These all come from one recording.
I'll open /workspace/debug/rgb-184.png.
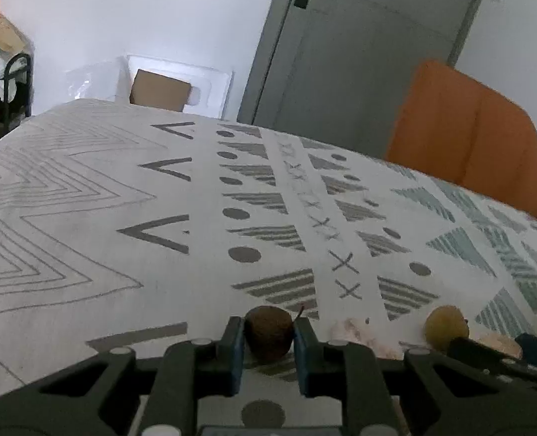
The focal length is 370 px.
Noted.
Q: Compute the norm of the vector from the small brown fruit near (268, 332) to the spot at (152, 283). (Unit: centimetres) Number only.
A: 6.8
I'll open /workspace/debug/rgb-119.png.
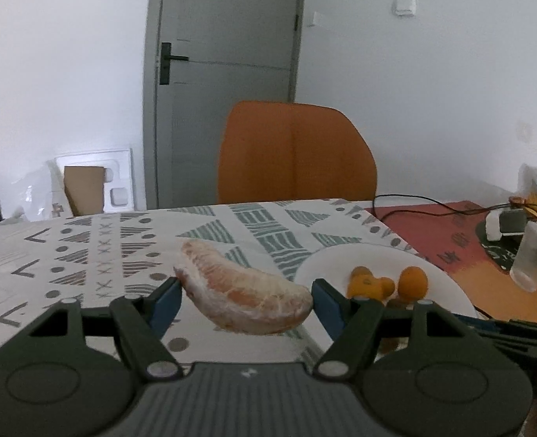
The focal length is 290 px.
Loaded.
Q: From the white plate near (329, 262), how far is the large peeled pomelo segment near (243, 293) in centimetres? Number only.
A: 20.1
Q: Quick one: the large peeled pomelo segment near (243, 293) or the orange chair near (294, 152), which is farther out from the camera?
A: orange chair
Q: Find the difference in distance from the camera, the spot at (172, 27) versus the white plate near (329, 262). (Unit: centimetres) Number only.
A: 89.2
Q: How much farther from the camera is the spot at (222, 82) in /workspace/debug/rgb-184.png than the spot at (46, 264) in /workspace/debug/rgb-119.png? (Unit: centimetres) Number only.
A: 119.0
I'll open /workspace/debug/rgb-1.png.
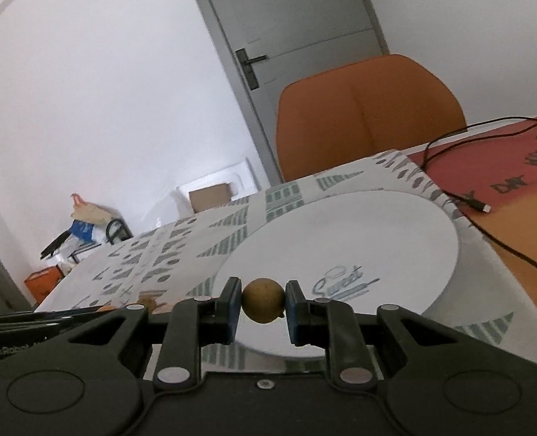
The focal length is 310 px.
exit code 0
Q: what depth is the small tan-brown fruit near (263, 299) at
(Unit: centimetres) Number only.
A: 12.1
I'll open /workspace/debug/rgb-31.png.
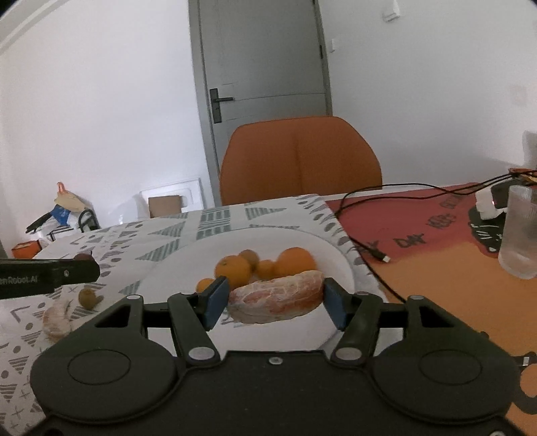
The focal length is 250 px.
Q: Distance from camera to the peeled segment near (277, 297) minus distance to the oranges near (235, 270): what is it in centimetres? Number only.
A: -12.0
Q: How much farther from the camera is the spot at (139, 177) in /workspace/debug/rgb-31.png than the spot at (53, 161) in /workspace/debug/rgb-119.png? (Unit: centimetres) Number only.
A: 31.3
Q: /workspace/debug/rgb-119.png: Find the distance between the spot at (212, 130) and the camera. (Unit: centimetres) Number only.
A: 155.2
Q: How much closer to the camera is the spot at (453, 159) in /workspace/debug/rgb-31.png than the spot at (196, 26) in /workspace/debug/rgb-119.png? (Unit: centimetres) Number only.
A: 62.5
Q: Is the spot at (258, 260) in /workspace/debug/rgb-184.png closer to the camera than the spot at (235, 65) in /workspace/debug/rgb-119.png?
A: Yep
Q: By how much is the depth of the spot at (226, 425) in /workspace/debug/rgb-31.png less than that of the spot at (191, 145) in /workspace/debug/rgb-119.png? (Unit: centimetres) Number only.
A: 151.2
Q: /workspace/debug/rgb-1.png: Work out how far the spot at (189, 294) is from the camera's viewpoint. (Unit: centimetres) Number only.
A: 32.3
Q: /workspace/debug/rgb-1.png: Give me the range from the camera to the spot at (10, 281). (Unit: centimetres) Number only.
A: 196.3
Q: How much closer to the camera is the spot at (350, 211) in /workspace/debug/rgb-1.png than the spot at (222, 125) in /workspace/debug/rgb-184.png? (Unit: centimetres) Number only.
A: 7.1
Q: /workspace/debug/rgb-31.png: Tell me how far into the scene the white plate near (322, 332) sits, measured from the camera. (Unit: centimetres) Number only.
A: 15.9
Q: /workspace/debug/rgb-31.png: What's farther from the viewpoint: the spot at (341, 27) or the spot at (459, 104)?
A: spot at (341, 27)
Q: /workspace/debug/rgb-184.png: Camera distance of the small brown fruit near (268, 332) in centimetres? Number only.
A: 13.8
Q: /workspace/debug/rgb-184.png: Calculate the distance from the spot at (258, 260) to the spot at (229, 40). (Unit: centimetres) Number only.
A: 141.2
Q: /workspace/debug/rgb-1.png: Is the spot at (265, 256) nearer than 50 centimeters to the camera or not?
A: Yep
